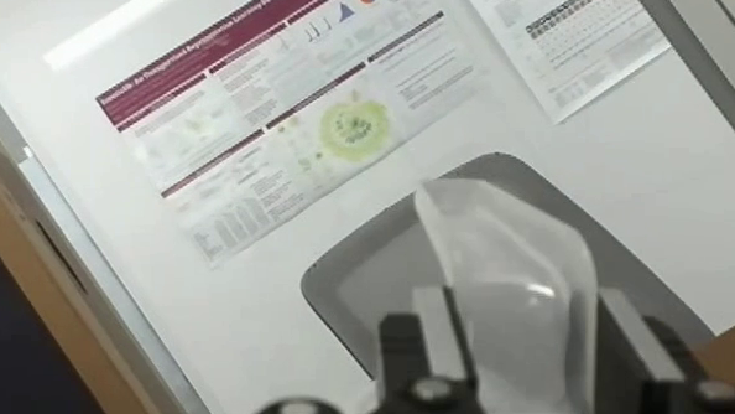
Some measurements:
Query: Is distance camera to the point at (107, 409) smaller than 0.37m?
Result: Nope.
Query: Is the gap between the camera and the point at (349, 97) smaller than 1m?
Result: Nope.
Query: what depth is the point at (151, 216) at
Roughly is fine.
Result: 2.2m.
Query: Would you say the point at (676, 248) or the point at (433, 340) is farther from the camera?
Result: The point at (676, 248).
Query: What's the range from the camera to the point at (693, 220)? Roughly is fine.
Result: 2.3m.
